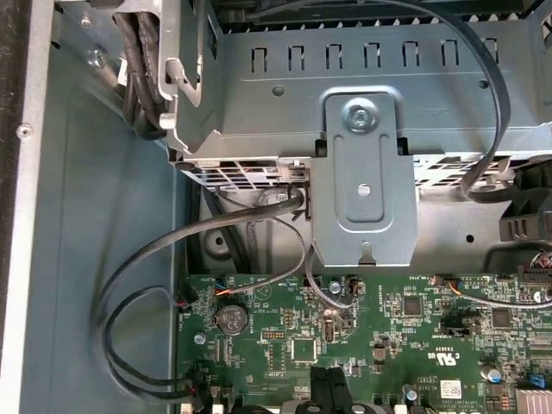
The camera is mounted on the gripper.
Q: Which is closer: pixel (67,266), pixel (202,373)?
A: Pixel (67,266).
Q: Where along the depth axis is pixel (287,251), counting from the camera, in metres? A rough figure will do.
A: 0.26 metres.
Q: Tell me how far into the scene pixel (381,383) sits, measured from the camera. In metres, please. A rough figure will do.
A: 0.23 metres.
